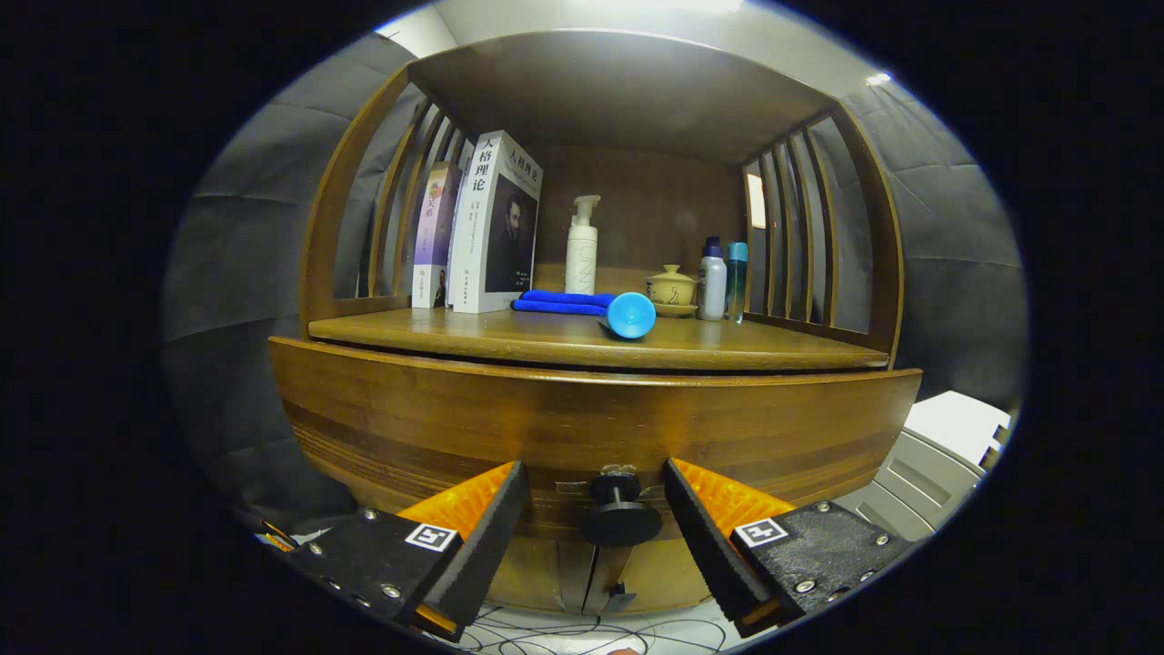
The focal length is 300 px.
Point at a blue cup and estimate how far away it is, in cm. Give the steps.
Pixel: (630, 315)
Opposite edges: (612, 301), (650, 330)
Size in the image = √((650 - 612)² + (330 - 301)²) = 48 px
Real size ≈ 3.2 cm
Distance = focal length × real size / size in the image = 300 × 3.2 / 48 = 20.0 cm
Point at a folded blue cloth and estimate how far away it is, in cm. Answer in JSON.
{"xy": [564, 298], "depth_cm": 36.7}
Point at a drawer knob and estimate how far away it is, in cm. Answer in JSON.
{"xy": [621, 511], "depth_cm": 11.0}
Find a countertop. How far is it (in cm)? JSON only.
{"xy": [582, 341], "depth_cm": 18.1}
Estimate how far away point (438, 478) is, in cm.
15.1
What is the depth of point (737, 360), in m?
0.170
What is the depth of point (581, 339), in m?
0.184
